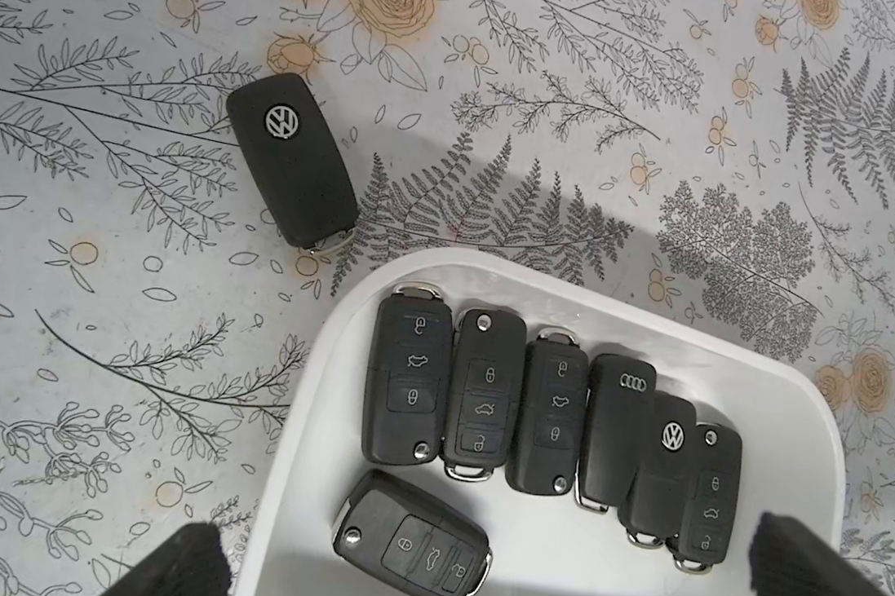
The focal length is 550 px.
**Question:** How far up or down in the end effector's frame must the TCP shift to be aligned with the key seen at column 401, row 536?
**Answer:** 11.5 cm down

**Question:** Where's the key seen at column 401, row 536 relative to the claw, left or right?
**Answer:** left

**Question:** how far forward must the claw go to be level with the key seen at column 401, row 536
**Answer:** 8.4 cm

